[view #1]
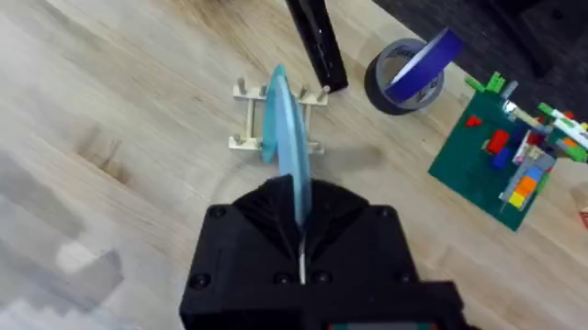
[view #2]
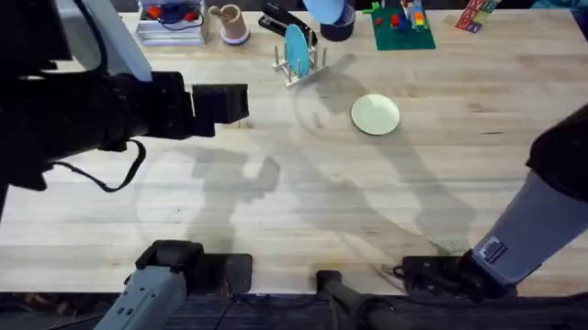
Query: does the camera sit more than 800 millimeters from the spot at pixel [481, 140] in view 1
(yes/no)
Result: No
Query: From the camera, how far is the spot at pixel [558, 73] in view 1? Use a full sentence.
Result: Seen from the camera, the spot at pixel [558, 73] in view 1 lies at a depth of 1465 millimeters.
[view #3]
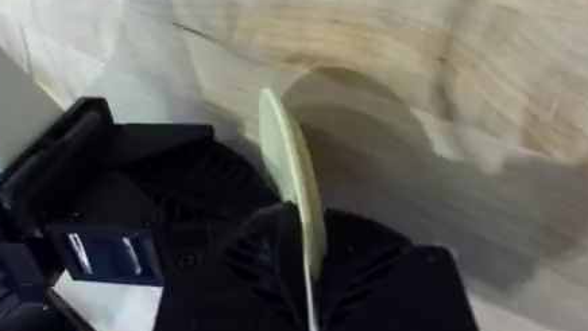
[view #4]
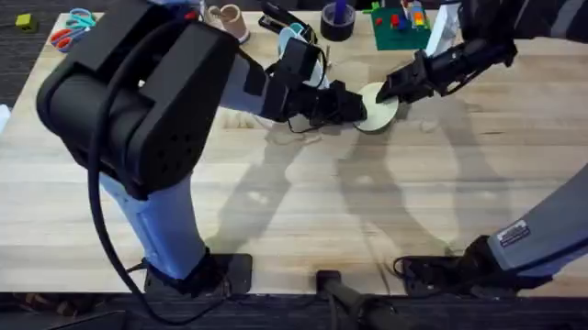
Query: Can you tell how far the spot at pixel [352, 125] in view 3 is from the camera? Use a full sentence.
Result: The camera depth at the spot at pixel [352, 125] in view 3 is 222 millimeters.
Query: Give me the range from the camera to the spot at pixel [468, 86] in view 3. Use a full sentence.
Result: From where the picture was taken, the spot at pixel [468, 86] in view 3 is about 181 millimeters away.
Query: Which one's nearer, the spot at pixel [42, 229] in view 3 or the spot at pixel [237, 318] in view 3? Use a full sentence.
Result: In the comparison between the spot at pixel [42, 229] in view 3 and the spot at pixel [237, 318] in view 3, the closer to the camera is the spot at pixel [237, 318] in view 3.
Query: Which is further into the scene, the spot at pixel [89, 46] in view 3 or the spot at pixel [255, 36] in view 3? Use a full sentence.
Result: Of the pair the spot at pixel [89, 46] in view 3 and the spot at pixel [255, 36] in view 3, the one farther out is the spot at pixel [89, 46] in view 3.
